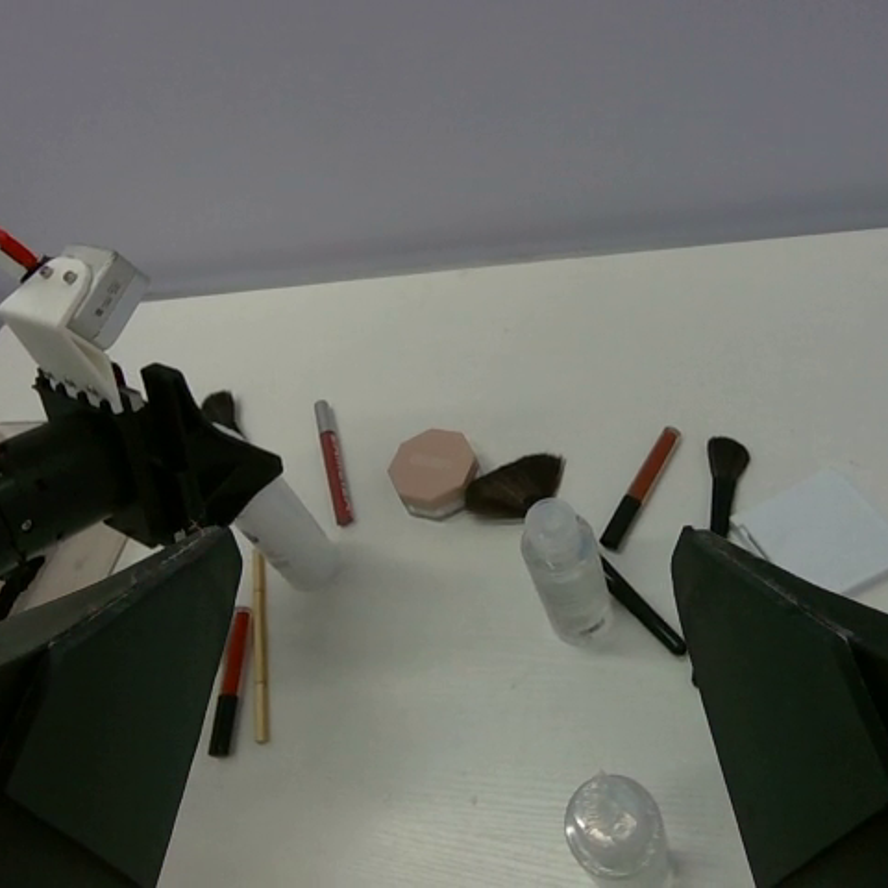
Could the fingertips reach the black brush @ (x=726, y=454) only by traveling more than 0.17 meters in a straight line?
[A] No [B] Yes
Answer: [B] Yes
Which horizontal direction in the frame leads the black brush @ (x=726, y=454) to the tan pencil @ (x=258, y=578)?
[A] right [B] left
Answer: [B] left
